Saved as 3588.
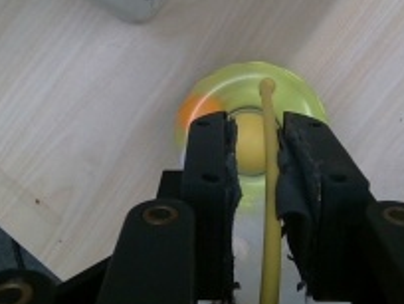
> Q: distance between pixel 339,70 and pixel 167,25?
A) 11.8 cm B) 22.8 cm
A)
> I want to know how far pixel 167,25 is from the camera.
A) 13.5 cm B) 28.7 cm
B)
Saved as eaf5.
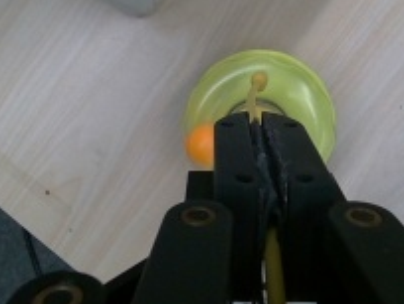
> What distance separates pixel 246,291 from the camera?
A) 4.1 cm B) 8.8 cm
B)
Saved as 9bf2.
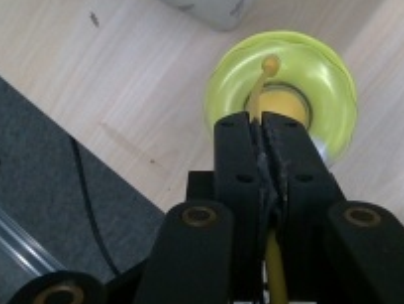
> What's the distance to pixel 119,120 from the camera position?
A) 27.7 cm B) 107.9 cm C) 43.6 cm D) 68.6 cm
C)
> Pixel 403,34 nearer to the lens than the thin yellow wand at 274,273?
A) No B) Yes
A)
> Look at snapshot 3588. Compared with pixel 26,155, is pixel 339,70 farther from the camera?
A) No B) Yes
A)
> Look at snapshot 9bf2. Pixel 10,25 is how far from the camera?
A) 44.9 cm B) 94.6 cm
A)
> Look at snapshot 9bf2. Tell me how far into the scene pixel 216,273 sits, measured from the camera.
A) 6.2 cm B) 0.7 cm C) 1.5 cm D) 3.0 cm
A)
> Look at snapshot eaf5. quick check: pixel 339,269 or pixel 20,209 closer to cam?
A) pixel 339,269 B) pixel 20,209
A)
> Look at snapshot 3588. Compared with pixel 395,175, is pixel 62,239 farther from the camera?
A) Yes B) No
A)
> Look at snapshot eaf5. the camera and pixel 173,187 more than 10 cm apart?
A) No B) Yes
B)
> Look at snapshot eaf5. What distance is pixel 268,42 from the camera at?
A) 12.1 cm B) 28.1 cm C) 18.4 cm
B)
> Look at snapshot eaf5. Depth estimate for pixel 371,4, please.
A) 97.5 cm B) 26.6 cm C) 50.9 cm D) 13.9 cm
B)
